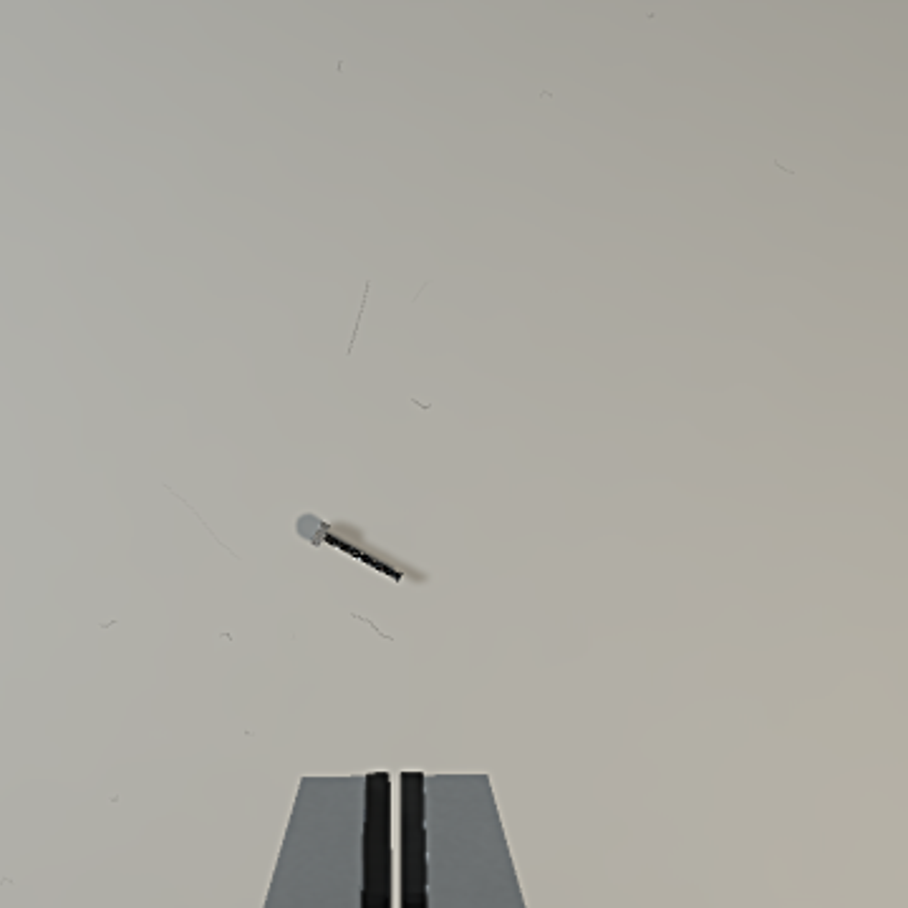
How far forward must the end effector still travel before its fingertips draw level with the bolt at (351, 551) in inches?
Answer: Around 10 in forward.
Left or right: where is the bolt at (351, 551) relative to the jaws?
Answer: The answer is left.
Find the left/right offset of the point at (674, 298) relative to the tips of the gripper. [inches]
Answer: Maybe 3 in to the right.
